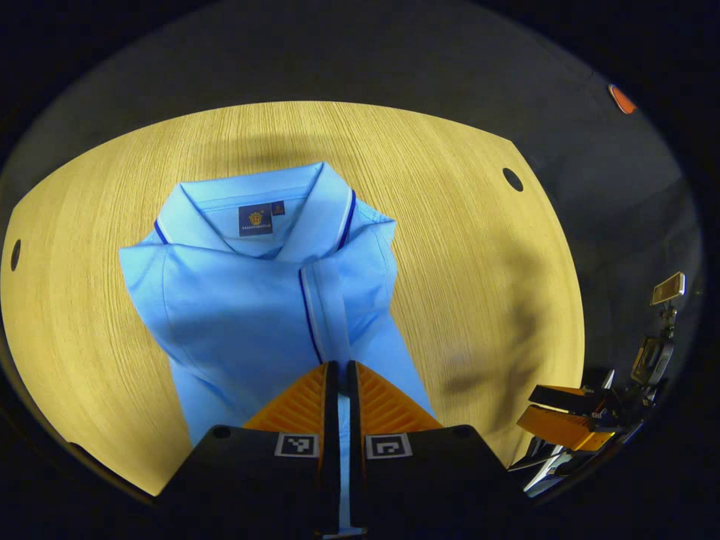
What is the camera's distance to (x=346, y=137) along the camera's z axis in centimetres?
25.4

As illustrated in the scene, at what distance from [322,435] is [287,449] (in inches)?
0.73

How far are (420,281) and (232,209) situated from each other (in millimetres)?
192

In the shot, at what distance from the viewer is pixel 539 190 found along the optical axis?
0.390 metres

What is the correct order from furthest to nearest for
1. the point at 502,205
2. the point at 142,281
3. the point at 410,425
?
1. the point at 502,205
2. the point at 142,281
3. the point at 410,425

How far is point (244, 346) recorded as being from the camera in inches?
5.86

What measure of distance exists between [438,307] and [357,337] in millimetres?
91

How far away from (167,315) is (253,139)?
0.224 m

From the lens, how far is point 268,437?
0.063 meters

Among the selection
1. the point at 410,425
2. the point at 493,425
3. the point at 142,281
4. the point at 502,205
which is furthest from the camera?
the point at 502,205

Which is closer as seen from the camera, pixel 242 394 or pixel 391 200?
pixel 242 394

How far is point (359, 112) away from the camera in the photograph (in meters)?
0.276

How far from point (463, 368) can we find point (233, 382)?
0.713 ft

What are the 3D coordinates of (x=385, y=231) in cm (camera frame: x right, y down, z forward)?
(2.1, -3.7, 20.1)

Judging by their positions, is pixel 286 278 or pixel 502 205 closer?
pixel 286 278

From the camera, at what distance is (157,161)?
0.564 ft

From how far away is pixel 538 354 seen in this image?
0.270 m

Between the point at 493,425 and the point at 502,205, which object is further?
the point at 502,205

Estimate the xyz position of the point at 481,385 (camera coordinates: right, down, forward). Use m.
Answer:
(0.142, 0.148, 0.221)

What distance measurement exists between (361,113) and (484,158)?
0.739 feet

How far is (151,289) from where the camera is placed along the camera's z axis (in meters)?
0.128

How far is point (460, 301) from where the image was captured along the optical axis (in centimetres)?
23.7

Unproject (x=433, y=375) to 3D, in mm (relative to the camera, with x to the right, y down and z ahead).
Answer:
(72, 115, 205)
